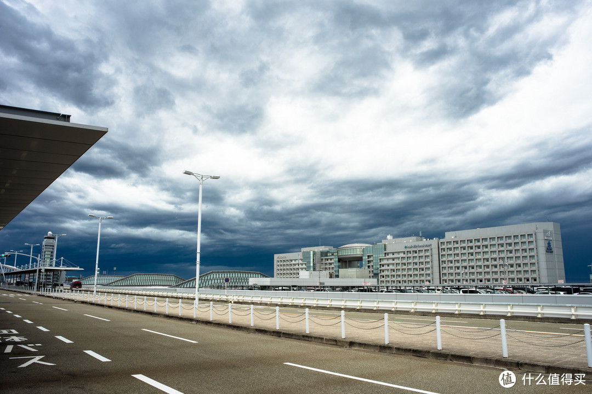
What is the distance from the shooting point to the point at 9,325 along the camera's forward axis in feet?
61.0

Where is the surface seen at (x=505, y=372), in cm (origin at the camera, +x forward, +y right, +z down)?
(897, 475, 399)

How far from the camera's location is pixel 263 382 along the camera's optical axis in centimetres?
784

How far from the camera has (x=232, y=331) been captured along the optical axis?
17672 mm

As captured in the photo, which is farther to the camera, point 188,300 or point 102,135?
point 188,300

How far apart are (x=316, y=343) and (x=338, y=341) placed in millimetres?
1034

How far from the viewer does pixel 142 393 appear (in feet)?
22.7

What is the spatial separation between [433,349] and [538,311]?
50.7 ft

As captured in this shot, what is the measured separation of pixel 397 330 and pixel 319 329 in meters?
3.18

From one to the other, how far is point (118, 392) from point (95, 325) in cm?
1403

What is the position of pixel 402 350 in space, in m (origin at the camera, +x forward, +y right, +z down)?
(11.58, 3.10, 4.50)

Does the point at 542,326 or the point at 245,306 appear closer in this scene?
the point at 542,326

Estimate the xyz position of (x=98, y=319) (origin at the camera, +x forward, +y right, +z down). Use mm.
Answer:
(22531, -11212, 7001)

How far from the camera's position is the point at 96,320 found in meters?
22.1

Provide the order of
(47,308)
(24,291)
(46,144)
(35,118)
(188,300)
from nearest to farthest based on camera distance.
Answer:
1. (35,118)
2. (46,144)
3. (47,308)
4. (188,300)
5. (24,291)

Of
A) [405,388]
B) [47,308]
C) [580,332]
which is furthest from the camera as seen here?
[47,308]

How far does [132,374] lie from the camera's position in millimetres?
8430

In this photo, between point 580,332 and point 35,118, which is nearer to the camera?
point 35,118

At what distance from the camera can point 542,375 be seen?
8.74 m

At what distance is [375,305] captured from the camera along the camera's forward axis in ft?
101

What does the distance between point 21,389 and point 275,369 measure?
16.2 feet

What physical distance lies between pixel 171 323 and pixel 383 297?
64.3ft

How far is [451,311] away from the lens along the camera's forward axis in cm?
2650
